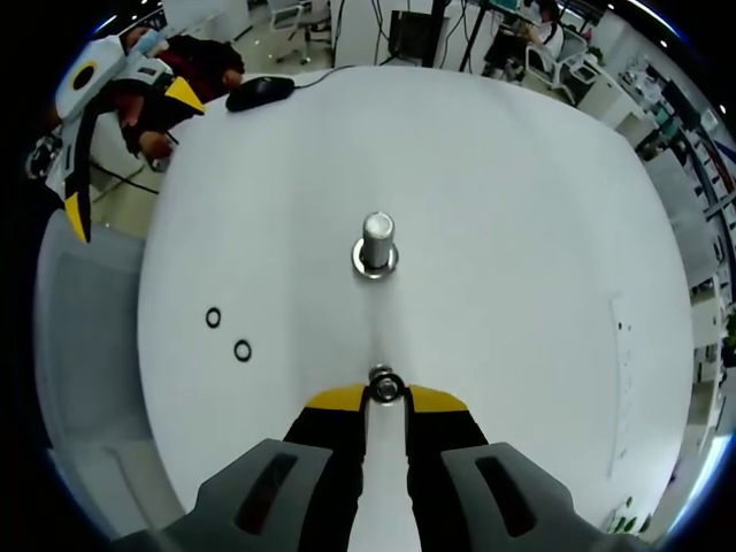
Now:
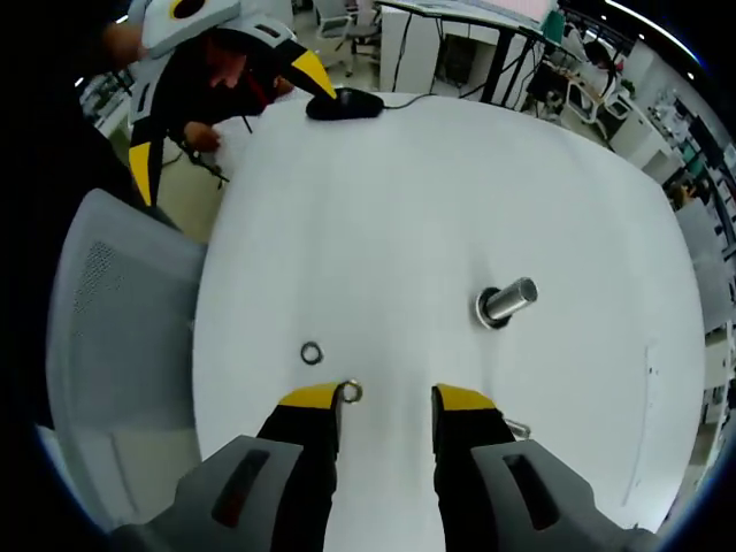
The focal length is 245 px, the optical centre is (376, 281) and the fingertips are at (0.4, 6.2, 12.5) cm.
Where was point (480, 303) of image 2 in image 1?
[361, 255]
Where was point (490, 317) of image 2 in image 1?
[371, 267]
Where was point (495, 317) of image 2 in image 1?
[374, 266]
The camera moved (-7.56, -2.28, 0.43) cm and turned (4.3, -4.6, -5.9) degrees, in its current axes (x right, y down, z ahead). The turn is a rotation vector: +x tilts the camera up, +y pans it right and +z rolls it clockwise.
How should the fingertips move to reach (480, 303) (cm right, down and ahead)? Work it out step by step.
Same point in image 1: (361, 255)
Lens distortion: small
Without the rotation = (361, 255) rotated by (-4.3, 4.6, 5.9) degrees = (382, 273)
Shift in x = 382 − 480 = -98 px
Pixels from centre = 382 − 376 = 6 px
Depth = (focal length × move right − pixels from centre × move ahead) / shift = (245 × (-7.56) − 6 × 0.43) / (-98) = (-1852.2 − 2.58) / (-98) = -1854.78 / (-98) = 18.9 cm
Right of the camera ≈ 8.6 cm
Down from the camera ≈ 1.8 cm
From the fingertips = (right, down, depth) − fingertips = (8.6, 1.8, 18.9) − (0.4, 6.2, 12.5) = (8.2, -4.4, 6.4) cm
Between the fingers? no
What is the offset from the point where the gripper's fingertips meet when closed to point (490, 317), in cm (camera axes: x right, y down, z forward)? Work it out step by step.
Same point in image 1: (371, 267)
Lens distortion: too large to triangulate
Depth ≈ 17.5 cm
Right of the camera ≈ 8.9 cm
Down from the camera ≈ 2.9 cm
From the fingertips = (right, down, depth) − fingertips = (8.9, 2.9, 17.5) − (0.4, 6.2, 12.5) = (8.5, -3.3, 5.0) cm
Between the fingers? no
